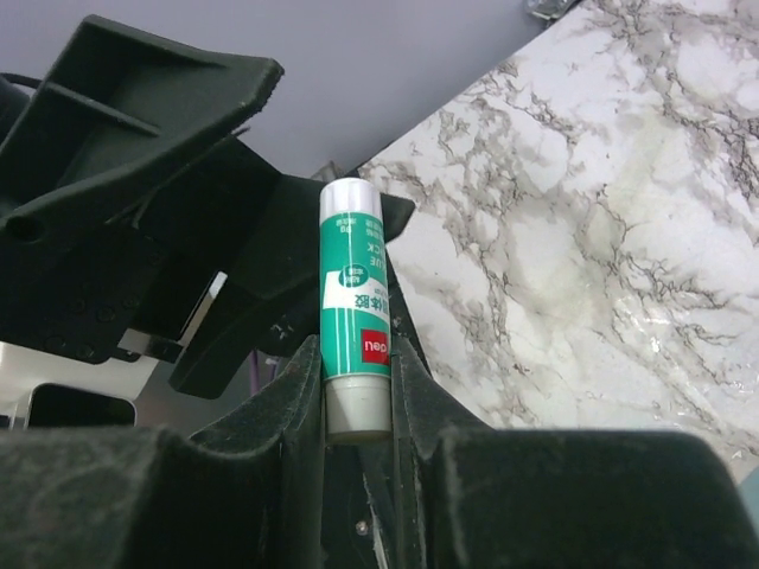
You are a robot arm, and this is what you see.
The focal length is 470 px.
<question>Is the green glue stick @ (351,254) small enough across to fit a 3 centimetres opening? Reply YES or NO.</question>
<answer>YES</answer>
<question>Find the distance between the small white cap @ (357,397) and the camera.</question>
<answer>11.2 centimetres</answer>
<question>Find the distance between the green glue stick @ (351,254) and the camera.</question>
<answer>13.1 centimetres</answer>
